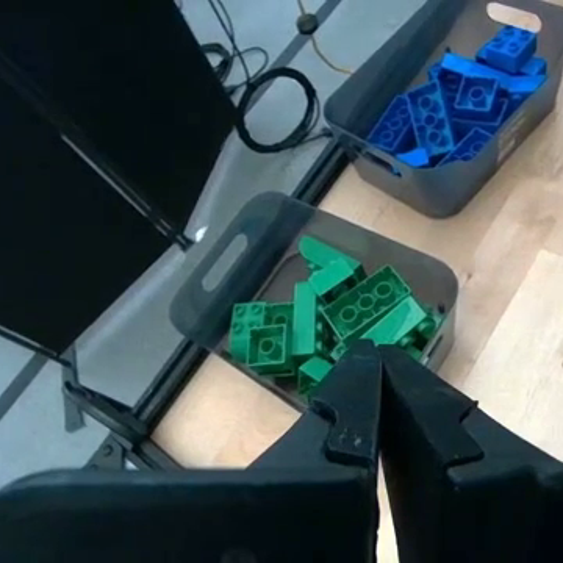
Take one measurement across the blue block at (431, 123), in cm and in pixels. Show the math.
Actual size ≈ 6.7 cm
Opposite edges: (422, 86), (439, 154)
Size in the image = √((439 − 422)² + (154 − 86)²) = 70 px
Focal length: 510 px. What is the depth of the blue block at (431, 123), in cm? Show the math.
Distance = focal length × actual size ÷ size in the image = 510 × 6.7 ÷ 70 = 48.8 cm
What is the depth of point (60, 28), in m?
1.164
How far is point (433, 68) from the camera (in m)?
0.500
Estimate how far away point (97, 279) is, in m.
1.553
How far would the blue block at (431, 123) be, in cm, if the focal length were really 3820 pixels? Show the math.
Distance = focal length × actual size ÷ size in the image = 3820 × 6.7 ÷ 70 = 365.6 cm
